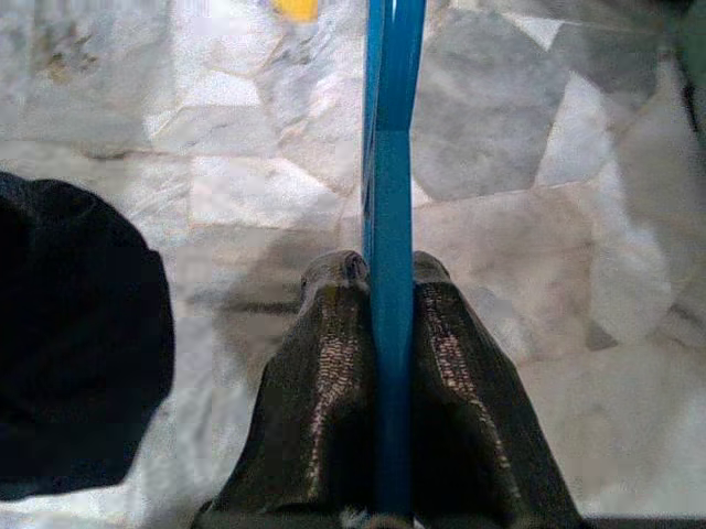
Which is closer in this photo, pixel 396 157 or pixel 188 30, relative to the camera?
pixel 396 157

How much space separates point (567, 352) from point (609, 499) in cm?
21.4

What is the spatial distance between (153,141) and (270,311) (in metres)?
0.432

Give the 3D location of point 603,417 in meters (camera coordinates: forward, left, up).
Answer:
(0.685, -0.385, -0.243)

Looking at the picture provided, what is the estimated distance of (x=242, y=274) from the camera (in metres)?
0.764

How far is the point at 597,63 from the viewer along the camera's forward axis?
95.1 centimetres

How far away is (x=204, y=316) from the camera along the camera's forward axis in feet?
2.413

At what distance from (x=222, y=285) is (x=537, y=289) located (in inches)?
21.26

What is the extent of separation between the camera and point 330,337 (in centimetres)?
6.4

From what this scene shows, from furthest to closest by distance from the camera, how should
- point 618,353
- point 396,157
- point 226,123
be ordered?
point 226,123
point 618,353
point 396,157

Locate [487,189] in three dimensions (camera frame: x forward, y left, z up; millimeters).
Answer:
(835, -248, 133)

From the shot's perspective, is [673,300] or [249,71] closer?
[673,300]

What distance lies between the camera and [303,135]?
34.59 inches

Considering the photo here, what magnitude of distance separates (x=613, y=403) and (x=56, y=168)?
107.1 cm

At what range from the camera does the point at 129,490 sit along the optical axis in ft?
2.087

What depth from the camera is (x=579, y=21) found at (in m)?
0.999

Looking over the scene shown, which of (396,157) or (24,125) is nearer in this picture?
(396,157)

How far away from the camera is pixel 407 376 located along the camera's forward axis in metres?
0.065

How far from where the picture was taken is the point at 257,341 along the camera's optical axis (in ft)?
2.359

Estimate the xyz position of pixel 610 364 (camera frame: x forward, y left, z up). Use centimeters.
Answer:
(71.8, -41.4, -16.9)

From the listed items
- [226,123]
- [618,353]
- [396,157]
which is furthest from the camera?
[226,123]

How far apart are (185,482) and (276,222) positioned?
1.424ft

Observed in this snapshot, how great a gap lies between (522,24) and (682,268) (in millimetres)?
616
